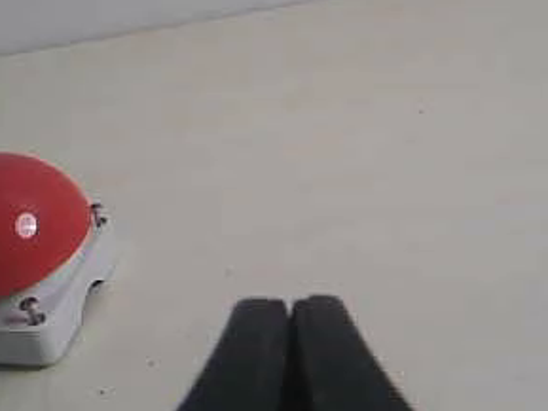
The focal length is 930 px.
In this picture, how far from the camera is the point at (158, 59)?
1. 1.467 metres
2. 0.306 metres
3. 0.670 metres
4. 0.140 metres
3.
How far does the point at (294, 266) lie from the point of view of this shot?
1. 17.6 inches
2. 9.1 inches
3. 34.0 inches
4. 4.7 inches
1.
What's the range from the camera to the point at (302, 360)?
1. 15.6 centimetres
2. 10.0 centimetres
2.
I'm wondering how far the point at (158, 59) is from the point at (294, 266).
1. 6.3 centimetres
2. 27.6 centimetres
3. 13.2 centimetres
2.
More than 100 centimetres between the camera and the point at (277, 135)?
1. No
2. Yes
1.
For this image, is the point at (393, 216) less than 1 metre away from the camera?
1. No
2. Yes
2.
